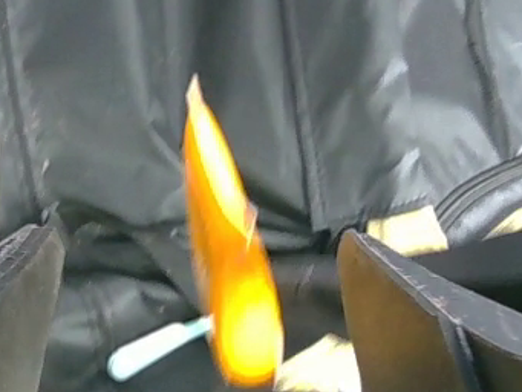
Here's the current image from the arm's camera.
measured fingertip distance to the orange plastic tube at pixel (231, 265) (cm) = 1.3
